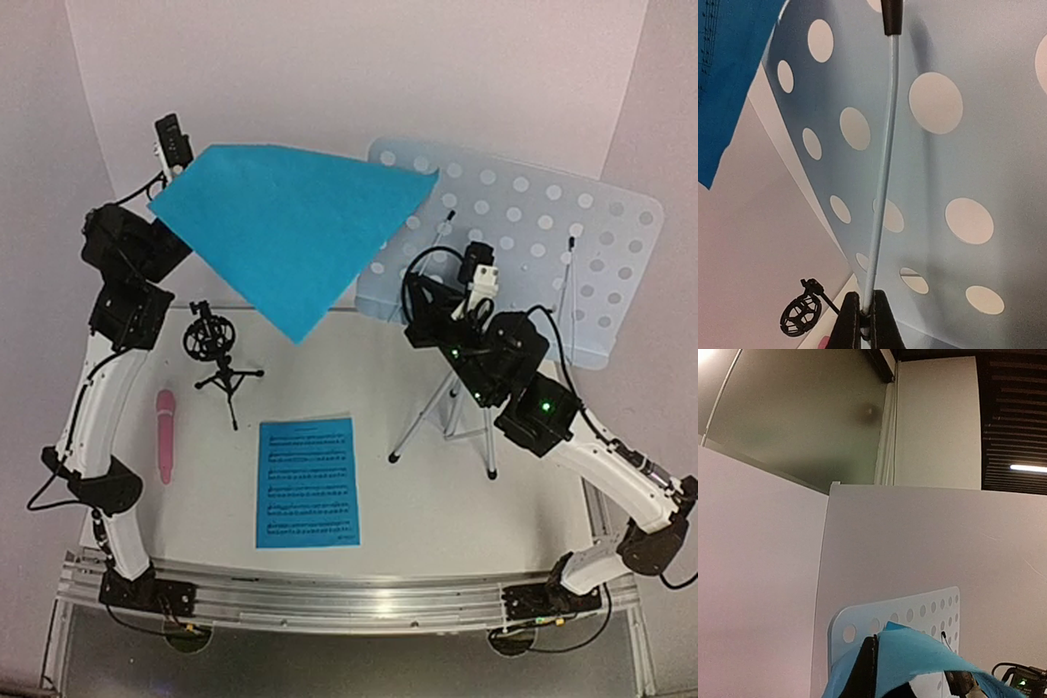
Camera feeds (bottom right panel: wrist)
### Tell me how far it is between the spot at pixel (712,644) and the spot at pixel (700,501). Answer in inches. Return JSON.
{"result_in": 13.1}

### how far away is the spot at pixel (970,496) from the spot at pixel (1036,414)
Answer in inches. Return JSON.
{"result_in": 70.3}

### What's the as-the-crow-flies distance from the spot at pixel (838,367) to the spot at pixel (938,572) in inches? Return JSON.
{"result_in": 36.1}

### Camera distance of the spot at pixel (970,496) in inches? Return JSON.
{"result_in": 28.1}

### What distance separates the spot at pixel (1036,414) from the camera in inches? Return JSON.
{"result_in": 68.1}

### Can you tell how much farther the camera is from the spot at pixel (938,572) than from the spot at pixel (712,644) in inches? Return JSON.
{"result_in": 10.5}

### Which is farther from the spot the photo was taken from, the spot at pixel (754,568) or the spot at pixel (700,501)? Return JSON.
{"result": "spot at pixel (754,568)"}

